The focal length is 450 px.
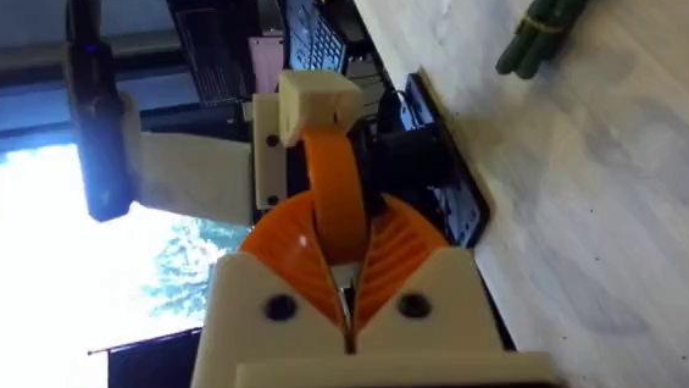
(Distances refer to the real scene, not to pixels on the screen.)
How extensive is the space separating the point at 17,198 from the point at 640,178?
13.359 feet

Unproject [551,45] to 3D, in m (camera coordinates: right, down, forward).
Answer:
(0.133, -0.095, 0.287)

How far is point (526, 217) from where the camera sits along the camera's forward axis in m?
0.35

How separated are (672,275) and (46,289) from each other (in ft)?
12.23

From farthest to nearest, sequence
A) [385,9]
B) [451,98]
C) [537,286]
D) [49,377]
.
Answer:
1. [49,377]
2. [385,9]
3. [451,98]
4. [537,286]

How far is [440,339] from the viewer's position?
0.13 m

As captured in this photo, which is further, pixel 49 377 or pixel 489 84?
pixel 49 377

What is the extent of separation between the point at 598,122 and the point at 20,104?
4.29 metres

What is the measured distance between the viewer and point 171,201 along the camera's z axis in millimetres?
316

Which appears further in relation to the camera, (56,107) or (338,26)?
(56,107)

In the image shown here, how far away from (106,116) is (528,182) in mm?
305

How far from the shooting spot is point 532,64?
29.7 cm

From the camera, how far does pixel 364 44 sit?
818mm

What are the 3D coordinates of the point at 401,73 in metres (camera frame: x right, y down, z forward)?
(0.073, -0.154, 0.571)

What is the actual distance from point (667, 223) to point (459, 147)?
231mm

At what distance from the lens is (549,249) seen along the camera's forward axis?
331mm

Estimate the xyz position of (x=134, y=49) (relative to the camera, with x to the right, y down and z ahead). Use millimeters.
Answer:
(-1518, -1048, 3198)

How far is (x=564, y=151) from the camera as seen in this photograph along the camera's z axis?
0.987 feet

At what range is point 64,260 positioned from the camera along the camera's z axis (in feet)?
10.58

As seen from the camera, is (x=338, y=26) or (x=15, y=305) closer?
(x=338, y=26)

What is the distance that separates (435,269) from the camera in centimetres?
15.4

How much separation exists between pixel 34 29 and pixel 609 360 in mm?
4112

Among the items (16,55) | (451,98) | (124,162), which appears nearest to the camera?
(124,162)
